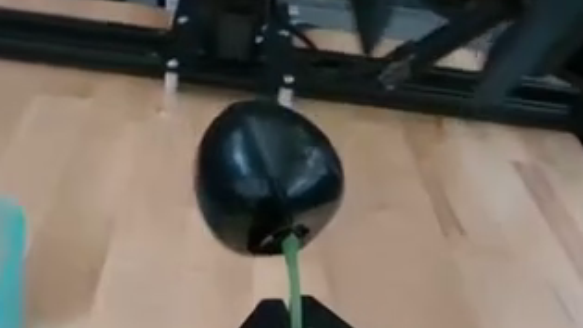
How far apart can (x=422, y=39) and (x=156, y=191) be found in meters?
0.30

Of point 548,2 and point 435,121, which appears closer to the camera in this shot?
point 548,2

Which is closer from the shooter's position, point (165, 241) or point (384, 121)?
point (165, 241)

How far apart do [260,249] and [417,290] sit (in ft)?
1.05

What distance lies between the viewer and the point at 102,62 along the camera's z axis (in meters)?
0.56

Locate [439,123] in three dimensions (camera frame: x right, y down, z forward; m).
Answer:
(0.140, -0.037, 0.598)

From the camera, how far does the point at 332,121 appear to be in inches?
22.10

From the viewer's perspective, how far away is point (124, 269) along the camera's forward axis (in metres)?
0.36

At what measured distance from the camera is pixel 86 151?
0.45 meters

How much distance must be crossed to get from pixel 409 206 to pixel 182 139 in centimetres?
18.9

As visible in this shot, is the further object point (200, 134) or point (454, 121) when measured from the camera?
point (454, 121)

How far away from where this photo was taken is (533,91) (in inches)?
25.74

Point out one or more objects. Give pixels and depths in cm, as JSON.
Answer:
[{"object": "dark berry", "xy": [269, 175], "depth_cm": 9.3}]

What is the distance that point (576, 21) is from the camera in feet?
0.86

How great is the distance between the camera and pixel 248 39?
0.56 metres

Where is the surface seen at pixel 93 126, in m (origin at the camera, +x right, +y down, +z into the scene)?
(-0.162, -0.030, 0.481)

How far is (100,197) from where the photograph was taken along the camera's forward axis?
41.2cm

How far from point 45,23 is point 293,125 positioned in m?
0.56
